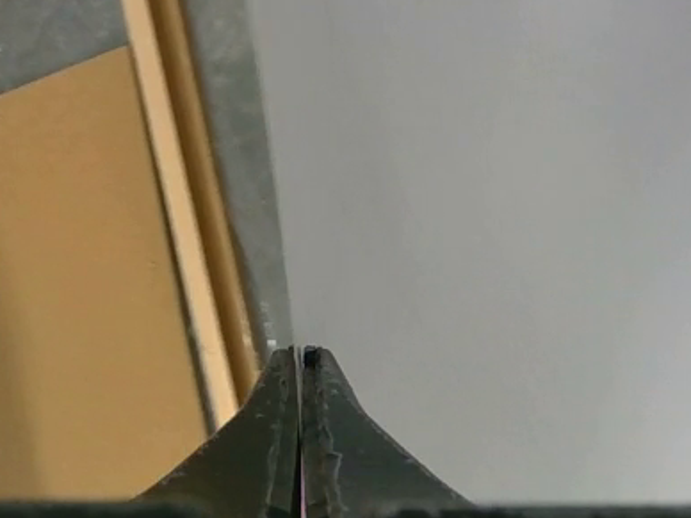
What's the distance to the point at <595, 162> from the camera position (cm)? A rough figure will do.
26
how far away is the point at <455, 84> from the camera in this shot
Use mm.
279
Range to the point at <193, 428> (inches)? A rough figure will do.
15
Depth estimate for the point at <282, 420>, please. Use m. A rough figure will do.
0.10
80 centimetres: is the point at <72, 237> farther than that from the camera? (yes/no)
no
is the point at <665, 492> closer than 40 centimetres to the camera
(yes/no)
yes
